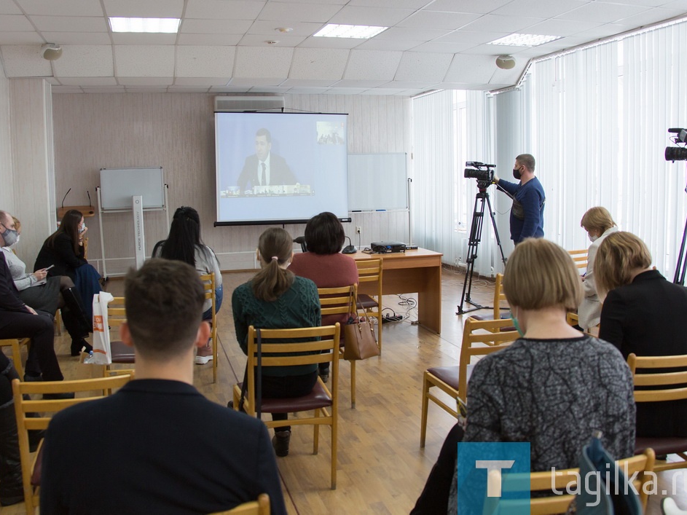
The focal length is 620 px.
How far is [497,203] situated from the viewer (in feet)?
27.0

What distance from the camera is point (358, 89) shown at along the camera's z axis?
9.34 meters

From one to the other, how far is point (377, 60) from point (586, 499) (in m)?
6.71

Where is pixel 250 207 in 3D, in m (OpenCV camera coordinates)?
(-1.39, -0.75, 9.21)

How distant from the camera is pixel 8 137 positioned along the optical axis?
21.1 ft

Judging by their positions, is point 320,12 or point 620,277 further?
point 320,12

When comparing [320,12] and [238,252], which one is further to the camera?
[238,252]

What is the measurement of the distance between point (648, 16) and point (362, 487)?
474cm

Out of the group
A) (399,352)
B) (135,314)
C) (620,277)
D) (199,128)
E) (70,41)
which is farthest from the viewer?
(199,128)

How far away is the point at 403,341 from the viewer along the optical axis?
18.2 ft

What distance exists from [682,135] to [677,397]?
2.71 meters

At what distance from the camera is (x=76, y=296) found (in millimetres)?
5158

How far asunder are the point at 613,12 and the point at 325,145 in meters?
4.90

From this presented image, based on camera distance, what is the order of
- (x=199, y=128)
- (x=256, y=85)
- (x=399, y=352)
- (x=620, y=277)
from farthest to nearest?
1. (x=199, y=128)
2. (x=256, y=85)
3. (x=399, y=352)
4. (x=620, y=277)

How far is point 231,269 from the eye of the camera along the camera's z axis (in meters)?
9.63

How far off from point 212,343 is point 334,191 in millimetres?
5164

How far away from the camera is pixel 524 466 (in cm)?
158

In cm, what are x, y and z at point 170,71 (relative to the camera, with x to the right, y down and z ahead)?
(-192, -208, 690)

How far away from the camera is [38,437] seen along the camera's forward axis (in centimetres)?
320

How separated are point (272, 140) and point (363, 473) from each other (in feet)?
22.0

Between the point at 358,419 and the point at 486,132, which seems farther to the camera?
the point at 486,132

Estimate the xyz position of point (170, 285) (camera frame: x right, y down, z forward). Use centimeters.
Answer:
(-35, 6, 127)

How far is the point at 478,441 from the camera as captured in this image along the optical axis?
1581 mm
